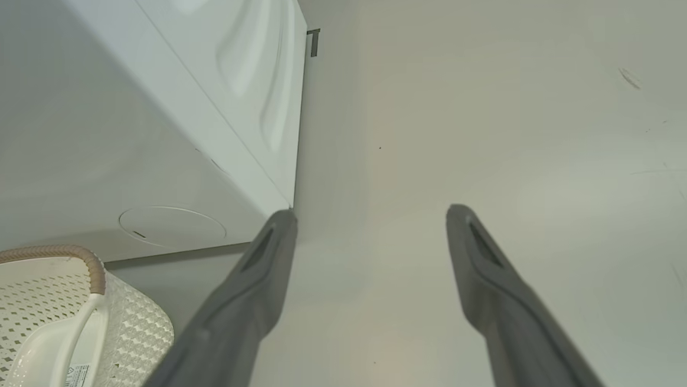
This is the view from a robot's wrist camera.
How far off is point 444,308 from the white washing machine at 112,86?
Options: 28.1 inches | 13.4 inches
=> 13.4 inches
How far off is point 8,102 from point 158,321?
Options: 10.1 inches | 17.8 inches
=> 10.1 inches
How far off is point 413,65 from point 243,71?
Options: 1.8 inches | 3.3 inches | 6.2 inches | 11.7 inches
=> 11.7 inches
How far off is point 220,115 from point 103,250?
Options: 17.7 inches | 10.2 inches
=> 10.2 inches
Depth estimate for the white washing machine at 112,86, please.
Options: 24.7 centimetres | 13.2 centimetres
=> 24.7 centimetres
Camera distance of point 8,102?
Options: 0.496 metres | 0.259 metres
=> 0.259 metres
